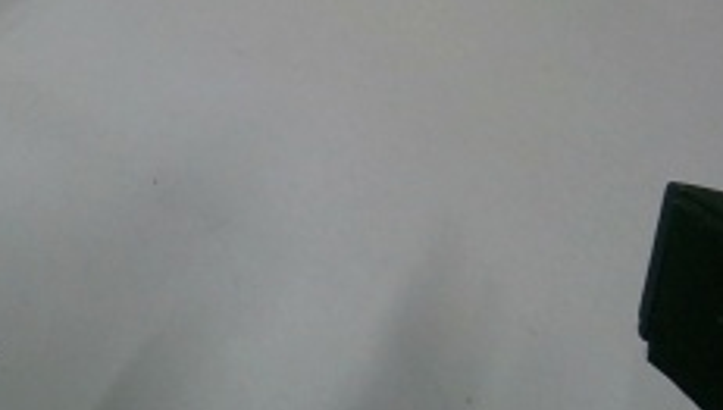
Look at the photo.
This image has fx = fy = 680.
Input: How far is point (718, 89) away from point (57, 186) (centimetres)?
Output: 20.5 centimetres
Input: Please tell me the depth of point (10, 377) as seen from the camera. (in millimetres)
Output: 119 millimetres
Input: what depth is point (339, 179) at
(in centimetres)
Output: 17.0 centimetres
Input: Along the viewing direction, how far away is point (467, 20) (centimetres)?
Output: 22.4 centimetres
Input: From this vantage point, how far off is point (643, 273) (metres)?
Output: 0.178 metres
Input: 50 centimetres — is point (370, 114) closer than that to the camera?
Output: Yep
